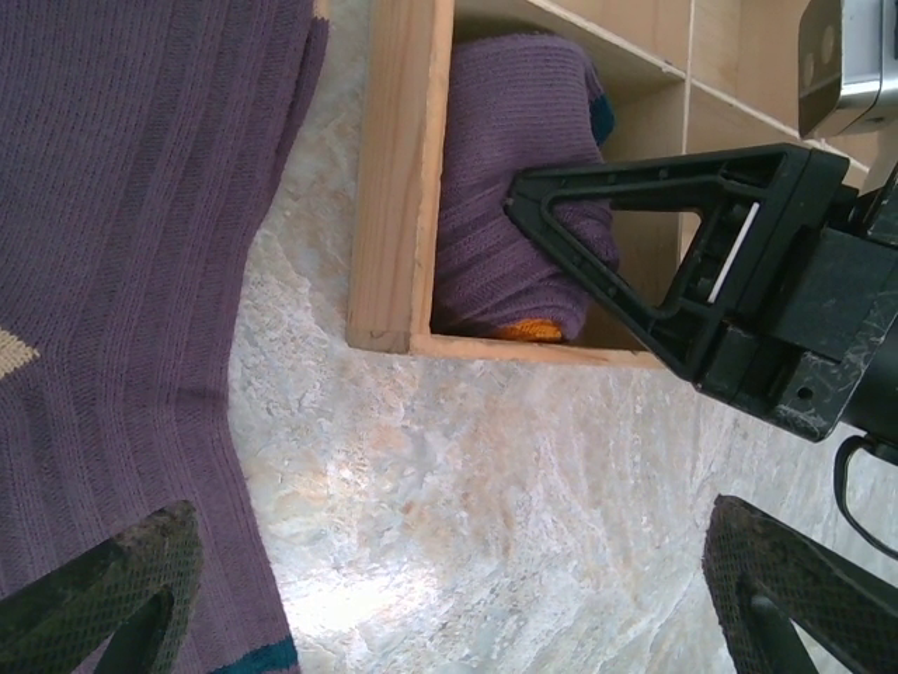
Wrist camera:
Operator: What's the approach-axis offset to the purple ribbed sock seen at 522,90 from the fingertips?
Robot: approximately 115 mm
Operator: Distance and direction, both horizontal and vertical, from the gripper's aim to the purple ribbed sock seen at 522,90?
Robot: 21 mm right; 64 mm up
